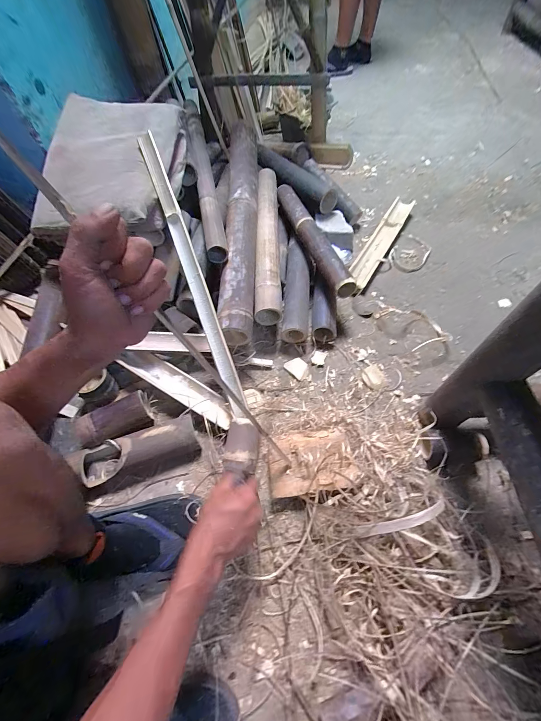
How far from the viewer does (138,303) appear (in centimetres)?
27.6

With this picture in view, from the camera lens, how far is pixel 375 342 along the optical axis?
0.731 m

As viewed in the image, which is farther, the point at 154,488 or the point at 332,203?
the point at 332,203

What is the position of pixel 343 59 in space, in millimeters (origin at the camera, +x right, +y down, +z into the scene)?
(371, -1524, 1472)

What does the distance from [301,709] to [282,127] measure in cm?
178.2

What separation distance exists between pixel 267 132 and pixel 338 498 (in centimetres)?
152.9

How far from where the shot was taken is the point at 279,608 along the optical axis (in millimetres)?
481

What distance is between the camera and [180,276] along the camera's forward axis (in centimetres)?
79.5

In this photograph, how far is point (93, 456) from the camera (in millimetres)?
595

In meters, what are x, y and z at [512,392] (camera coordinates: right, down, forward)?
(0.317, 0.042, 0.382)

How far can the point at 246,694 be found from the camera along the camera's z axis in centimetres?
43.2

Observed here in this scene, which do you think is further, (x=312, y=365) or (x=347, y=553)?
(x=312, y=365)

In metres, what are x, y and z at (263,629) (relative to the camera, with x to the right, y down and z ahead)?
(-0.011, 0.434, 0.468)

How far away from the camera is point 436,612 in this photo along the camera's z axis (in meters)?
0.424

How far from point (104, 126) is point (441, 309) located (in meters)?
0.935

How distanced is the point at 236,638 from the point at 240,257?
73.5cm

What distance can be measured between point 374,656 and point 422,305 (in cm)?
72.7

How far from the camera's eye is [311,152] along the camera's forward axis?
94.9 cm

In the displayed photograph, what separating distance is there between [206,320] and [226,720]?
2.077 feet

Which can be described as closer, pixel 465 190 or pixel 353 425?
pixel 353 425

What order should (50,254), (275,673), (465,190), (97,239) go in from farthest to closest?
(465,190), (50,254), (275,673), (97,239)

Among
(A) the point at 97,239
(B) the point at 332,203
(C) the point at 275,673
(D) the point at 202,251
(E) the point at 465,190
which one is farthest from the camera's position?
(E) the point at 465,190

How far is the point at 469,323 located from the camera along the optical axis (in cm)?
73.1
